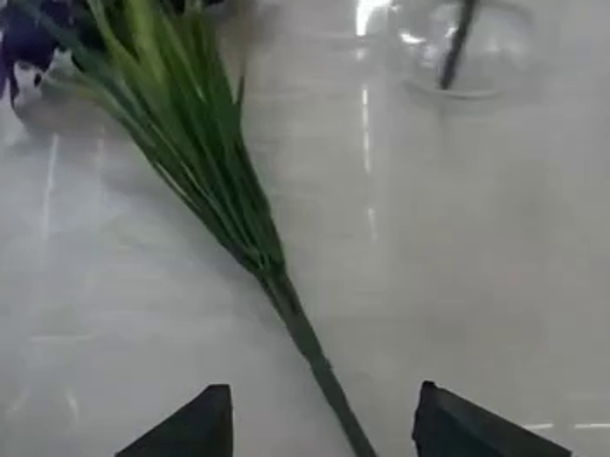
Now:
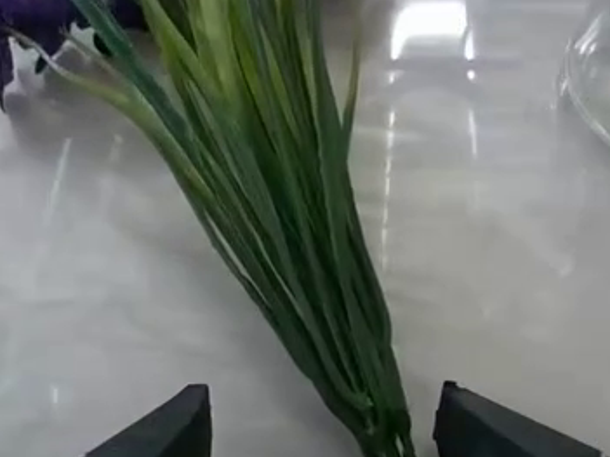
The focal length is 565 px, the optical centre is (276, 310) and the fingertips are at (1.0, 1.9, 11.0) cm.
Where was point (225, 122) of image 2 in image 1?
[161, 105]
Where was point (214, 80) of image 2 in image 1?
[150, 78]
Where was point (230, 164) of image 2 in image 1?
[166, 129]
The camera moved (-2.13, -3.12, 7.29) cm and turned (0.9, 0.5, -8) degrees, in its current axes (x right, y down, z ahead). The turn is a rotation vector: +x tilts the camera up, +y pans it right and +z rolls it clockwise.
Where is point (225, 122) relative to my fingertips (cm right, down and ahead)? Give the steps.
Same point in image 1: (161, 105)
Lens distortion: small
Without the rotation = (161, 105) rotated by (-0.9, -0.5, 8) degrees = (185, 100)
Parallax in x = 185 - 225 = -40 px
Pixels from centre = 185 - 276 = -91 px
Depth = (focal length * move right - pixels from centre * move ahead) / parallax = (565 * (-2.13) - (-91) * 7.29) / (-40) = (-1203.45 - (-663.39)) / (-40) = -540.06 / (-40) = 13.5 cm
Right of the camera = (x - centre x) * depth / focal length = (225 - 276) * 13.5 / 565 = -1.2 cm
Down from the camera = (y - centre y) * depth / focal length = (122 - 310) * 13.5 / 565 = -4.5 cm
Offset = (right, down, depth) - fingertips = (-1.2, -4.5, 13.5) - (1.0, 1.9, 11.0) = (-2.2, -6.4, 2.5) cm
Between the fingers? no
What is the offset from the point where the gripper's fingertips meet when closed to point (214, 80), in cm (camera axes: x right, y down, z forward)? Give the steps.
Same point in image 1: (150, 78)
Lens distortion: small
Without the rotation = (150, 78) rotated by (-0.9, -0.5, 8) degrees = (178, 72)
Parallax in x = 178 - 214 = -36 px
Pixels from centre = 178 - 276 = -98 px
Depth = (focal length * move right - pixels from centre * move ahead) / parallax = (565 * (-2.13) - (-98) * 7.29) / (-36) = (-1203.45 - (-714.42)) / (-36) = -489.03 / (-36) = 13.6 cm
Right of the camera = (x - centre x) * depth / focal length = (214 - 276) * 13.6 / 565 = -1.5 cm
Down from the camera = (y - centre y) * depth / focal length = (80 - 310) * 13.6 / 565 = -5.5 cm
Offset = (right, down, depth) - fingertips = (-1.5, -5.5, 13.6) - (1.0, 1.9, 11.0) = (-2.5, -7.4, 2.6) cm
Between the fingers? no
